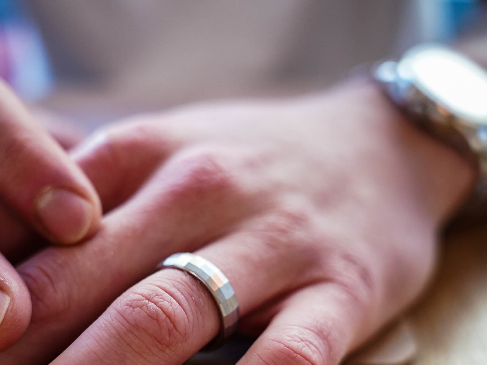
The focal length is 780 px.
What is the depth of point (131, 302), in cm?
16.5
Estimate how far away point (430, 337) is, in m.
0.201
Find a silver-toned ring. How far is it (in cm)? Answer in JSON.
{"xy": [213, 289], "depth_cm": 17.1}
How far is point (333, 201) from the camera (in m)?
0.210
